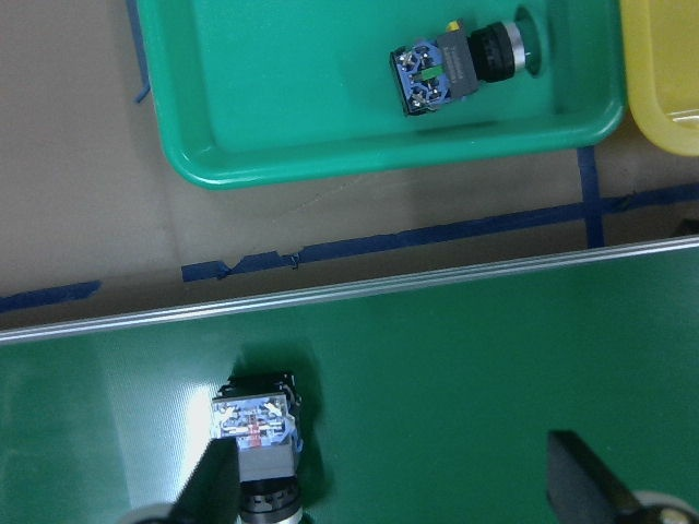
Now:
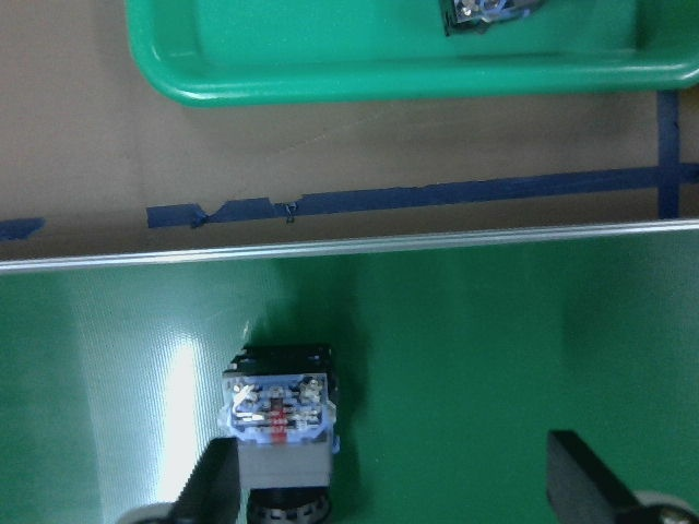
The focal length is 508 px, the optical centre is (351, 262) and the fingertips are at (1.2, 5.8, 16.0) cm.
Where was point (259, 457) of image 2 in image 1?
[242, 458]
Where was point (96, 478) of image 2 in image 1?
[126, 486]
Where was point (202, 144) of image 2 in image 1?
[222, 214]
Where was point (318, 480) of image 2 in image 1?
[286, 472]
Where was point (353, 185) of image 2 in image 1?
[343, 235]
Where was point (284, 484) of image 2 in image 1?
[262, 476]
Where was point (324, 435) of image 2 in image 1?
[288, 439]
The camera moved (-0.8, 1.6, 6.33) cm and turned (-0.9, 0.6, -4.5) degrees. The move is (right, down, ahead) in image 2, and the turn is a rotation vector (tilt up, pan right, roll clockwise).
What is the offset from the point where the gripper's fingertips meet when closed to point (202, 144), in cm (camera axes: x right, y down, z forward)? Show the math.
Match in image 1: (222, 214)
Lens distortion: small
Without the rotation = (222, 214) rotated by (0.9, -0.6, 4.5) degrees = (221, 196)
Parallax in y = 196 - 144 = 52 px
Pixels from centre = 196 - 262 = -66 px
Depth = (focal length × move down - pixels from centre × move ahead) / parallax = (508 × 1.6 - (-66) × 6.33) / 52 = (812.8 - (-417.78)) / 52 = 1230.58 / 52 = 23.7 cm
Right of the camera = (x - centre x) × depth / focal length = (202 - 351) × 23.7 / 508 = -7.0 cm
Down from the camera = (y - centre y) × depth / focal length = (144 - 262) × 23.7 / 508 = -5.5 cm
From the fingertips = (right, down, depth) - fingertips = (-7.0, -5.5, 23.7) - (1.2, 5.8, 16.0) = (-8.2, -11.3, 7.7) cm
If I closed now, would that point be between the fingertips? no
